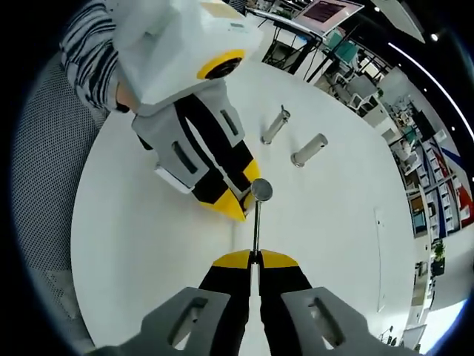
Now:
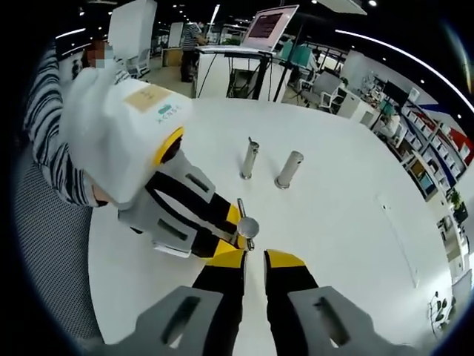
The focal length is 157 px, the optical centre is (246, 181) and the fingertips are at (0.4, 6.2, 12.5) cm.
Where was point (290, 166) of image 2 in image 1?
[311, 147]
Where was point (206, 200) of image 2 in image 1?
[231, 143]
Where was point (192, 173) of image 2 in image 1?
[227, 111]
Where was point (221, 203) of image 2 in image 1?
[245, 153]
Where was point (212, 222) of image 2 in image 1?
[226, 171]
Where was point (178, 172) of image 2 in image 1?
[215, 103]
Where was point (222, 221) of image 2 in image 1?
[238, 172]
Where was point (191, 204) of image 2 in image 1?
[213, 142]
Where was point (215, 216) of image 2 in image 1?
[231, 165]
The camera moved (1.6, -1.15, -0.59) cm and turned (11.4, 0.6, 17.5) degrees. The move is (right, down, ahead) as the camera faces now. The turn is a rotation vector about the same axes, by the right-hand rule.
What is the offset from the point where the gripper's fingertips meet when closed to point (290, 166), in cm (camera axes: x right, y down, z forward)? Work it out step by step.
In image 1: (311, 147)
Lens distortion: too large to triangulate
Depth by eye ≈ 22.0 cm
Right of the camera = (x - centre x) × depth / focal length = (290 - 246) × 22.0 / 157 = 6.2 cm
Down from the camera = (y - centre y) × depth / focal length = (166 - 181) × 22.0 / 157 = -2.1 cm
From the fingertips = (right, down, depth) - fingertips = (6.2, -2.1, 22.0) - (0.4, 6.2, 12.5) = (5.8, -8.3, 9.5) cm
Between the fingers? no
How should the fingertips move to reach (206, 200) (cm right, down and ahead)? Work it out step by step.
In image 1: (231, 143)
Lens distortion: too large to triangulate
Depth by eye ≈ 14.3 cm
Right of the camera ≈ -3.8 cm
Down from the camera ≈ 1.8 cm
From the fingertips = (right, down, depth) - fingertips = (-3.8, 1.8, 14.3) - (0.4, 6.2, 12.5) = (-4.2, -4.4, 1.8) cm
Between the fingers? no
